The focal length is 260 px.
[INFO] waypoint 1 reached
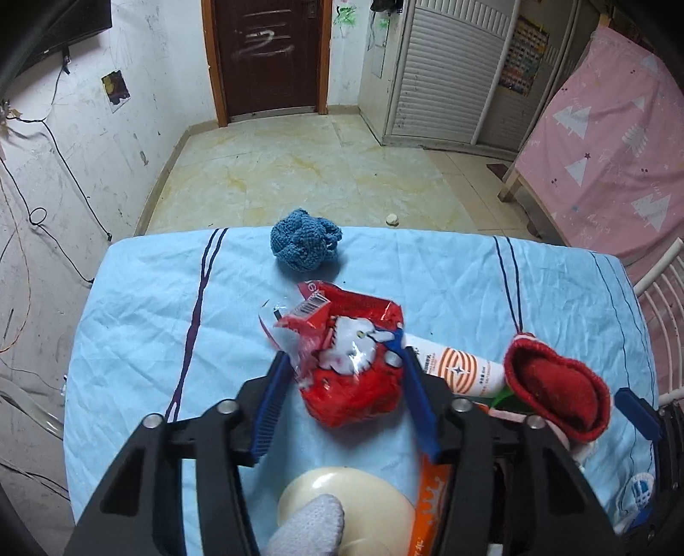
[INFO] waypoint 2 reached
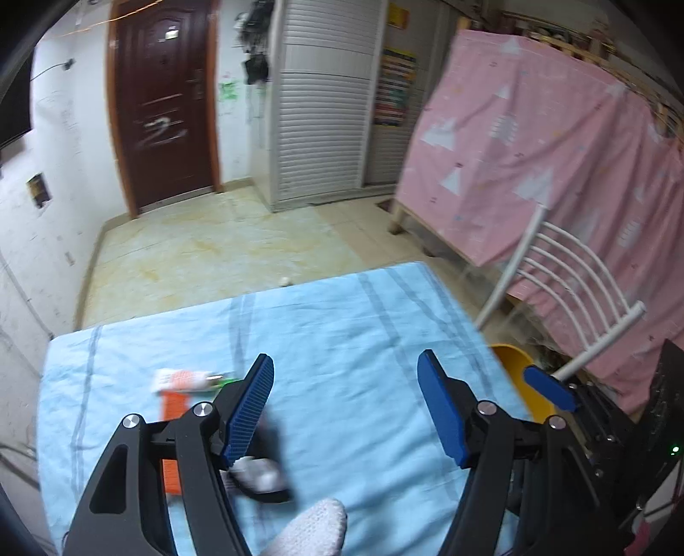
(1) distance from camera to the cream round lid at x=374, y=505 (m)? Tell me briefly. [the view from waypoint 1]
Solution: Somewhere near 0.084 m.
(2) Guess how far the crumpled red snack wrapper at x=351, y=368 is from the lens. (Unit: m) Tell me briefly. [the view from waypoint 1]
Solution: I'd estimate 0.104 m.
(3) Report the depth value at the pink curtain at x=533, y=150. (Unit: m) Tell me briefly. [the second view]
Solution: About 0.874 m from the camera.
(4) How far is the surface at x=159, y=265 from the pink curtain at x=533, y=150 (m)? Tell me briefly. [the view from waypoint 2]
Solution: Roughly 2.203 m in a straight line.
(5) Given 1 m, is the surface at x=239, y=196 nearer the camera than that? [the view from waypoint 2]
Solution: No
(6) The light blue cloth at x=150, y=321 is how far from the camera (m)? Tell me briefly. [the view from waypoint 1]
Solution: 0.129 m, roughly.
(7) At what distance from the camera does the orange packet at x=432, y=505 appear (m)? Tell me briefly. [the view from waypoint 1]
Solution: About 0.089 m from the camera.
